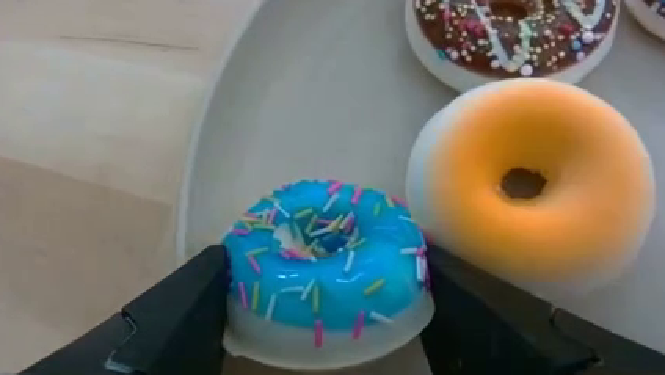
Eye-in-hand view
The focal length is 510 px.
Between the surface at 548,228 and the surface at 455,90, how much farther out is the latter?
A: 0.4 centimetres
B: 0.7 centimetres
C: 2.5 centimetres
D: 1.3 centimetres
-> C
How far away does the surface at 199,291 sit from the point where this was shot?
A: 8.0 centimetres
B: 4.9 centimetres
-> A
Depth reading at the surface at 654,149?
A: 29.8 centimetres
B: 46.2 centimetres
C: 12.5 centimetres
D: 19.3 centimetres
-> C
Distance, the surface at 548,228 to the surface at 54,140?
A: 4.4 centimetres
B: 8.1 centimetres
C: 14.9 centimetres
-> C
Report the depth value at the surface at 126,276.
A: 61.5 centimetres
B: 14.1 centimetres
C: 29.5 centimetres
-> B
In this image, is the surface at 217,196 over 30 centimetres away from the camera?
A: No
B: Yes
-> A
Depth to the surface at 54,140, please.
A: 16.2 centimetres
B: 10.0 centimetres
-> A
